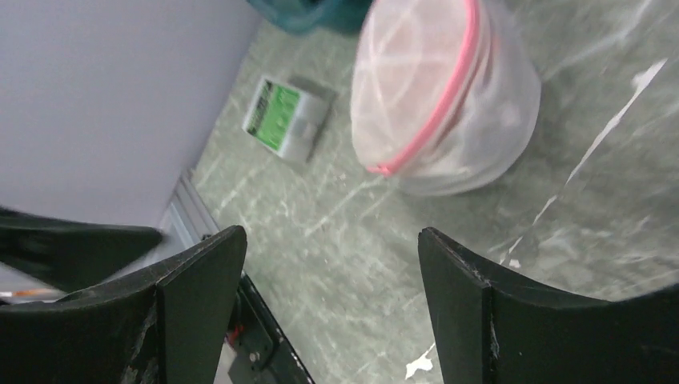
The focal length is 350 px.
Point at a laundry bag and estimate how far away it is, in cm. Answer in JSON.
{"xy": [446, 83], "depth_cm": 22.5}
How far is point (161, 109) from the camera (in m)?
0.57
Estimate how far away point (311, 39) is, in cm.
47.7
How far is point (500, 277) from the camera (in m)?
0.09
